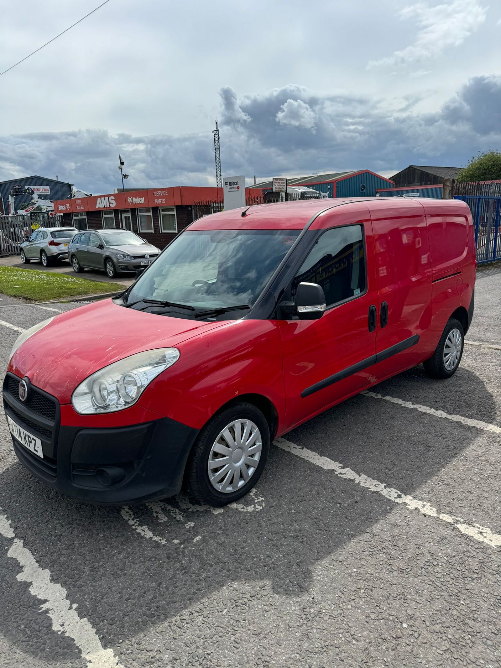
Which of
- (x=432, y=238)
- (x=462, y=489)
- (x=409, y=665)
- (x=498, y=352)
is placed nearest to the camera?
(x=409, y=665)

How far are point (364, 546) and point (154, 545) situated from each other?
1.20 m

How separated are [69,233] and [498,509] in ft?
68.0

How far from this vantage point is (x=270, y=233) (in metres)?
3.61

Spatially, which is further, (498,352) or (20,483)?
(498,352)

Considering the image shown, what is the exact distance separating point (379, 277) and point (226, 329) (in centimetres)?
164

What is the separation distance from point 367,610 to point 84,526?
1.72 meters

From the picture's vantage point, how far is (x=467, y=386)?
5.07 metres

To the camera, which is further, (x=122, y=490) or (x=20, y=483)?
(x=20, y=483)

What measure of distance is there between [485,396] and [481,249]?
1192 cm

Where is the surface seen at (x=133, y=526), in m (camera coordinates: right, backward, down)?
(-0.72, -2.94, 1.18)

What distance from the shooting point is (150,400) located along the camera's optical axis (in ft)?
8.51

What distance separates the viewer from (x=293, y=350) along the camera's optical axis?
3260mm

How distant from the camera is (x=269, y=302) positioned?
125 inches

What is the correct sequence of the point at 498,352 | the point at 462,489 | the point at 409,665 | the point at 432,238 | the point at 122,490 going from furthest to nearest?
the point at 498,352 → the point at 432,238 → the point at 462,489 → the point at 122,490 → the point at 409,665

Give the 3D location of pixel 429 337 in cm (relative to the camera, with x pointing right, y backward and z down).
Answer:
(177, -471, 3)

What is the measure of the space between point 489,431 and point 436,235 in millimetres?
1905

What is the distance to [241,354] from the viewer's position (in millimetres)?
2936

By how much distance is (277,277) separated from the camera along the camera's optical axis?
10.8 ft

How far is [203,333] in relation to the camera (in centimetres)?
289

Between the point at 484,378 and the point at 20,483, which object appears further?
the point at 484,378

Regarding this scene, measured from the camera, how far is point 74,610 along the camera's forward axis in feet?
7.68

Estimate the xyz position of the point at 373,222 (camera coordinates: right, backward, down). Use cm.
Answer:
(102, -396, -92)
